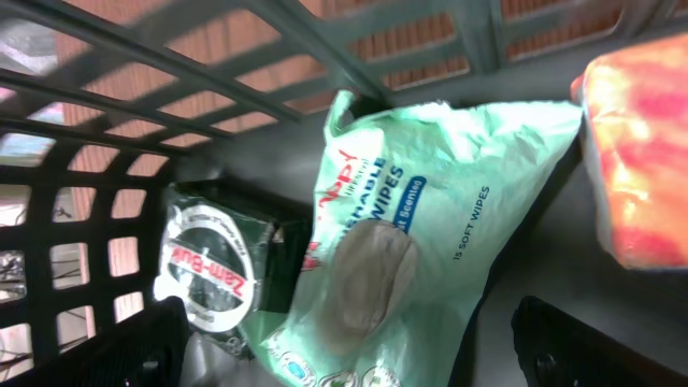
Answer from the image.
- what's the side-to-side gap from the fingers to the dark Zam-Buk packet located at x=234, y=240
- Left: 4.5 cm.
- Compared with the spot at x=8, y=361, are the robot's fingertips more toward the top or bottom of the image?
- Top.
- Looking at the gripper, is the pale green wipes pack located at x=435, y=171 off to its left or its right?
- Right.
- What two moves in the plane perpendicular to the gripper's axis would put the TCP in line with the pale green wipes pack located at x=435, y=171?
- Right: 2.7 cm and up: 3.3 cm.
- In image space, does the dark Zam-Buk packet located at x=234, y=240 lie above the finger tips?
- Yes.
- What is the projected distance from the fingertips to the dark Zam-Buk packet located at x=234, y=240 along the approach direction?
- 5.0 cm.
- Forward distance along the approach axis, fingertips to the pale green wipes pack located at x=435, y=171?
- 2.6 cm.
